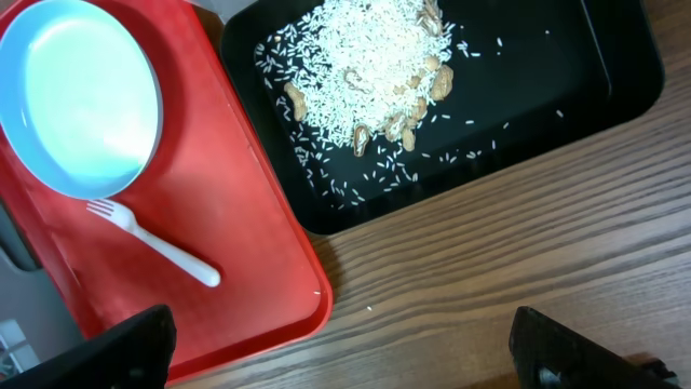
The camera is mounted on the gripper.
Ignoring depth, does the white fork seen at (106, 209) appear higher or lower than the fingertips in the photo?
Higher.
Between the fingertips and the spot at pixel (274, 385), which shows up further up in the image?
The fingertips.
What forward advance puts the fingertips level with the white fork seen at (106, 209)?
Roughly 251 mm.
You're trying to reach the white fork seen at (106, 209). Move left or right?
Left.
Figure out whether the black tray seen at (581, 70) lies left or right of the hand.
Right.
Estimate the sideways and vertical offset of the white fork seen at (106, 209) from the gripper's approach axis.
249 mm left, then 95 mm down.
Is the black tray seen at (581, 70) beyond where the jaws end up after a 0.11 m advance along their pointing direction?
Yes.
